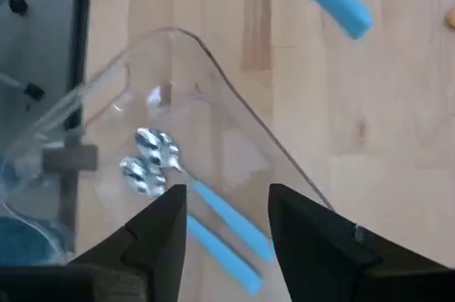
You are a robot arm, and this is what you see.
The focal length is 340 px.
1. Would a small leftward step of the gripper, as seen by the wrist camera, shrink its side-to-side gap to the spoon at column 157, row 147?
Yes
2. Does a rightward nudge carry the spoon at column 157, row 147 away from the centre or toward the centre of the image?
Toward the centre
